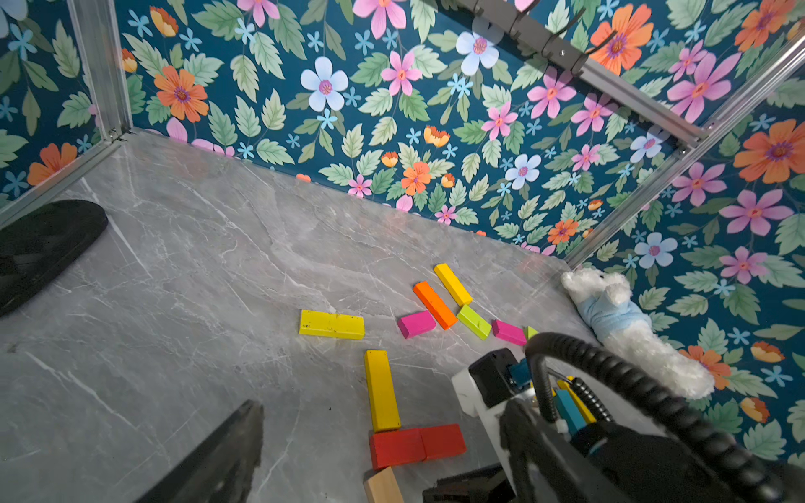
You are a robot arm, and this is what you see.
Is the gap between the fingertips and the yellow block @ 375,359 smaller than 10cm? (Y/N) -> N
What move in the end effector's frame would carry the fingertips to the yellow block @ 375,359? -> 1.8cm to the left, 19.9cm down and 21.2cm forward
